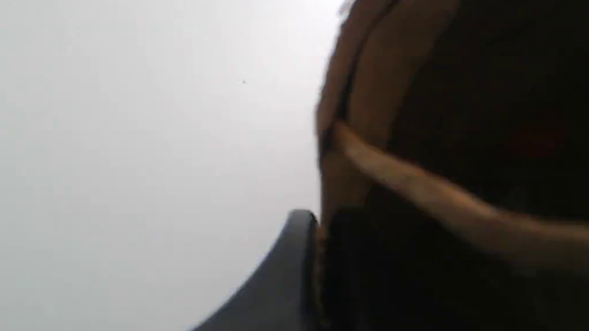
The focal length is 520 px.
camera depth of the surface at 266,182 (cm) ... 35.6
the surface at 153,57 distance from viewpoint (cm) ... 34.5
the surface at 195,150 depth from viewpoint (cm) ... 34.6
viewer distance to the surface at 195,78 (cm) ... 35.1
